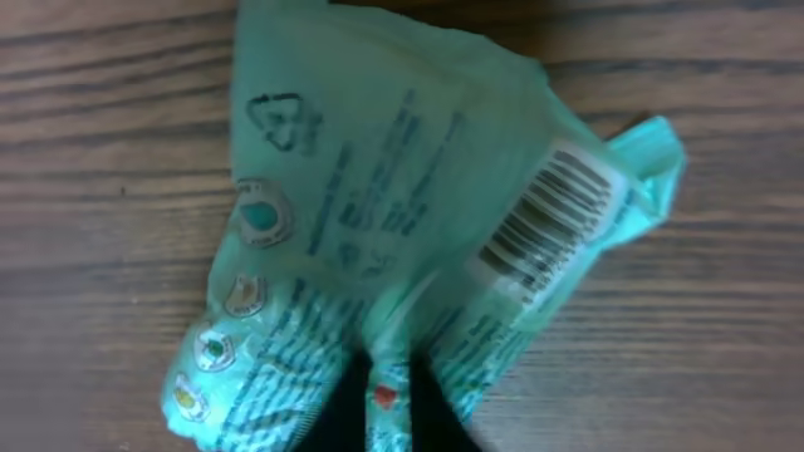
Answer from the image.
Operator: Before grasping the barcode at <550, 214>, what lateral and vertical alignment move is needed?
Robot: 29 mm right, then 41 mm up
